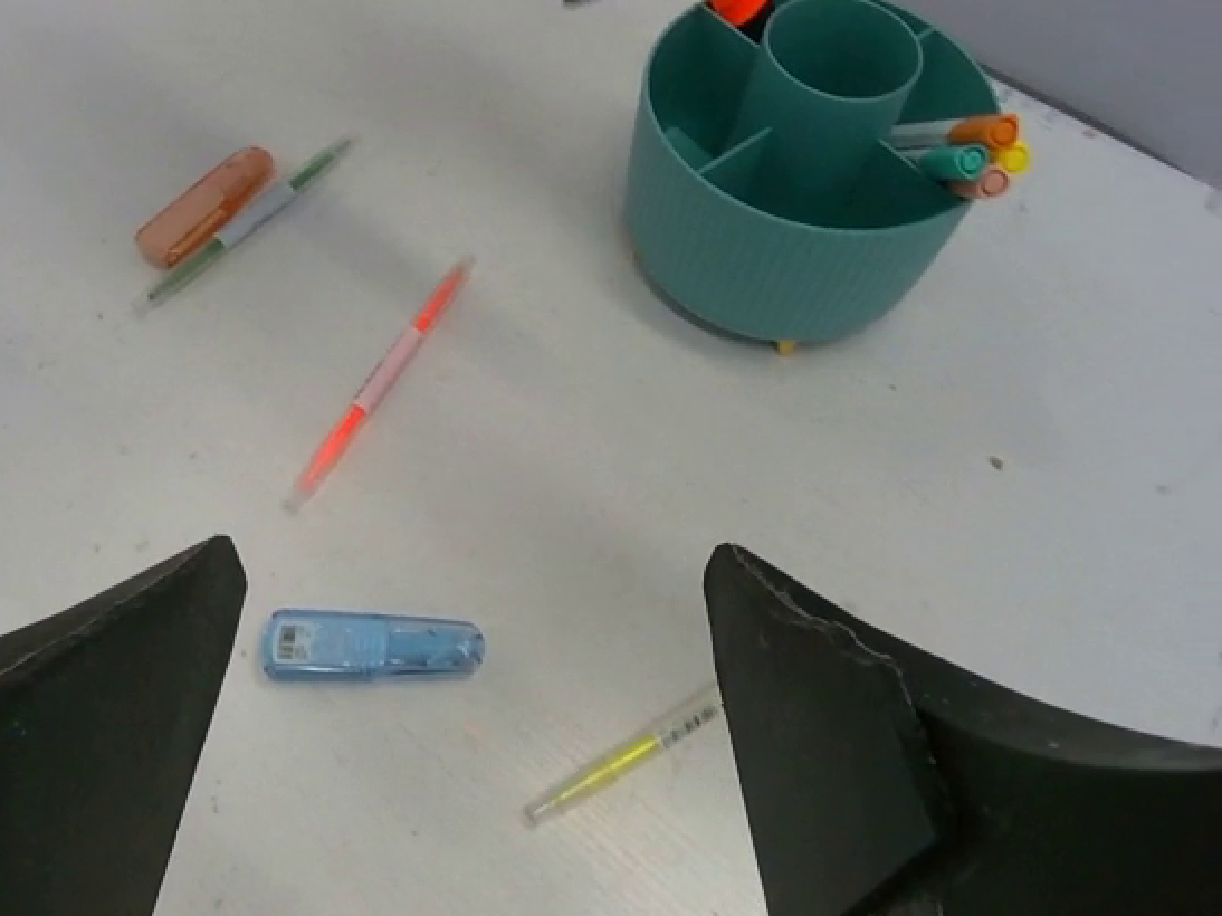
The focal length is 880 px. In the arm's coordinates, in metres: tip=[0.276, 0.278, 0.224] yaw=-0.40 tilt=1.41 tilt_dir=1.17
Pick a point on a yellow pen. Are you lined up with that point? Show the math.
Yellow pen: at (698, 711)
Spot straight below the gripper: (487, 785)
Offset right in the picture ~ 0.081 m
Offset up in the picture ~ 0.028 m
Picture right, in the arm's axes = (cos(yaw), sin(yaw)) = (cos(-0.40), sin(-0.40)) = (0.921, -0.389)
Picture up, in the arm's axes = (-sin(yaw), cos(yaw)) = (0.389, 0.921)
Move = offset right * picture right + offset up * picture up = 0.081 * (0.921, -0.389) + 0.028 * (0.389, 0.921) = (0.085, -0.006) m
New position = tip + move = (0.276, 0.278) + (0.085, -0.006) = (0.361, 0.272) m
Length of the move = sqrt(0.085**2 + (-0.006)**2) = 0.085 m
Lined up (within 0.02 m)? 0.085 >= 0.02, so no
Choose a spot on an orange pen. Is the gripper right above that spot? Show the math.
Orange pen: at (414, 334)
Spot straight below the gripper: (487, 785)
Offset right in the picture ~ -0.038 m
Offset up in the picture ~ 0.199 m
Picture right, in the arm's axes = (cos(yaw), sin(yaw)) = (cos(-0.40), sin(-0.40)) = (0.921, -0.389)
Picture up, in the arm's axes = (-sin(yaw), cos(yaw)) = (0.389, 0.921)
Move = offset right * picture right + offset up * picture up = -0.038 * (0.921, -0.389) + 0.199 * (0.389, 0.921) = (0.042, 0.198) m
New position = tip + move = (0.276, 0.278) + (0.042, 0.198) = (0.318, 0.476) m
Length of the move = sqrt(0.042**2 + 0.198**2) = 0.202 m
Lined up (within 0.02 m)? 0.202 >= 0.02, so no
